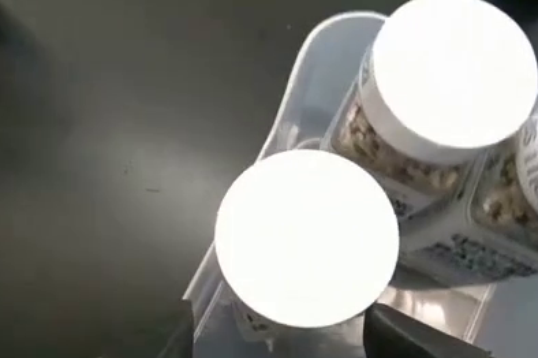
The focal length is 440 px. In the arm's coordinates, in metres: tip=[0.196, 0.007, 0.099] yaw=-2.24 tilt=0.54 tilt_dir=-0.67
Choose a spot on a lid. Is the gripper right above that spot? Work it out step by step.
Lid: at (306, 230)
Spot straight below the gripper: (281, 319)
Offset right in the image ≈ 0.006 m
Offset up in the image ≈ 0.021 m
Image right, in the arm's axes = (cos(yaw), sin(yaw)) = (cos(-2.24), sin(-2.24)) = (-0.620, -0.784)
Image up, in the arm's axes = (-sin(yaw), cos(yaw)) = (0.784, -0.620)
Move = offset right · image right + offset up · image up = 0.006 · (-0.620, -0.784) + 0.021 · (0.784, -0.620) = (0.013, -0.018) m
New position = tip + move = (0.196, 0.007) + (0.013, -0.018) = (0.209, -0.011) m
Distance to move = √(0.013² + (-0.018)²) = 0.022 m
Lined up (within 0.02 m)? 0.022 ≥ 0.02, so no
